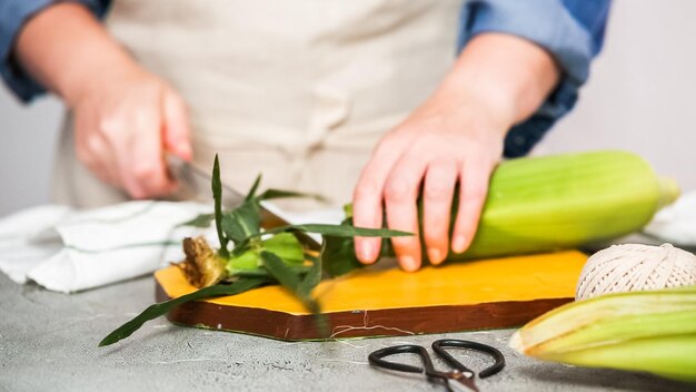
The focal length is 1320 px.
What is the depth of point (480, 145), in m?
0.852
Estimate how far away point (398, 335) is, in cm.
73.7
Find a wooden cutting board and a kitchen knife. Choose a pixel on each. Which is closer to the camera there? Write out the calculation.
Wooden cutting board: at (391, 301), depth ≈ 75.3 cm
Kitchen knife: at (230, 195), depth ≈ 94.1 cm
Depths: 75.3 < 94.1
Closer to the camera: wooden cutting board
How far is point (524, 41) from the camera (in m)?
0.956
